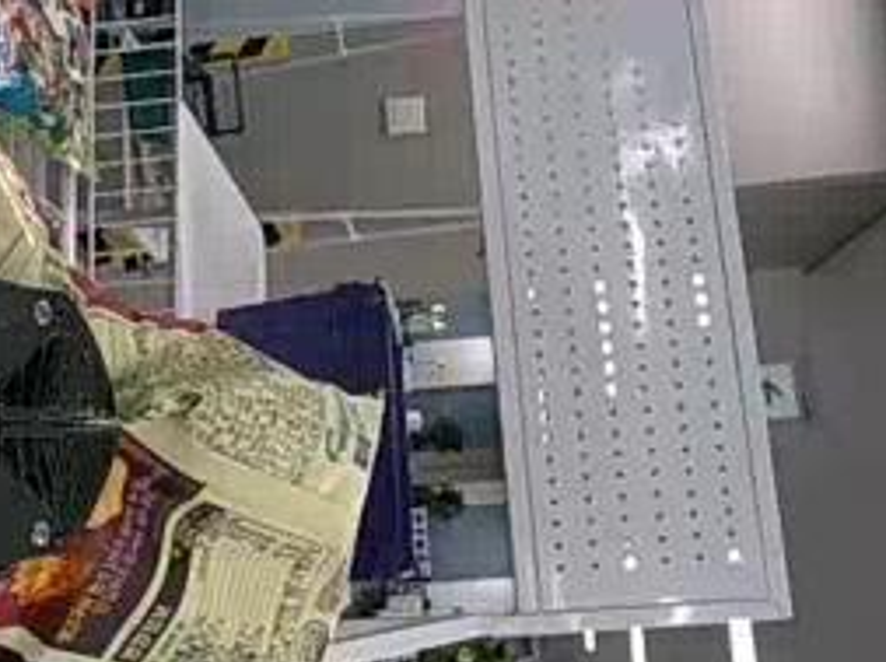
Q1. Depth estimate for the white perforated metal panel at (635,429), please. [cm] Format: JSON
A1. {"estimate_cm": 57.5}

